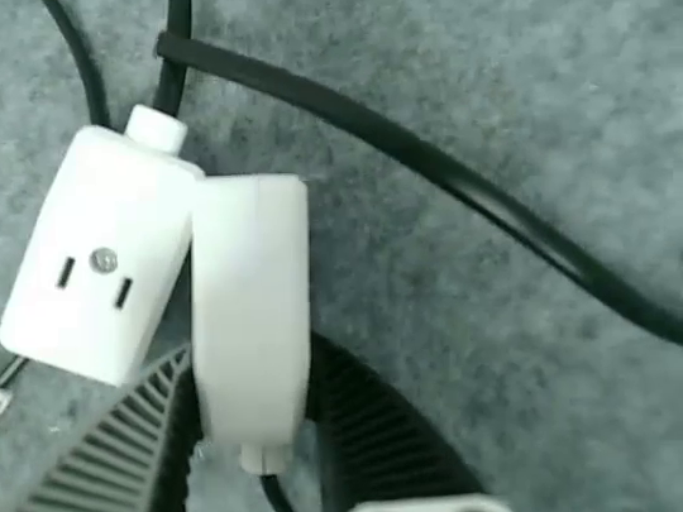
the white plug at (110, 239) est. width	3cm
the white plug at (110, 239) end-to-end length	5cm
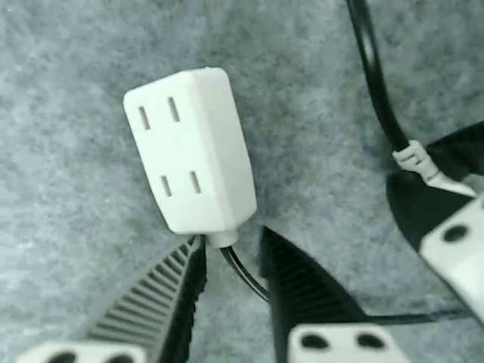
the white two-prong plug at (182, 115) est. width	4cm
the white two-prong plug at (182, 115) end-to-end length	6cm
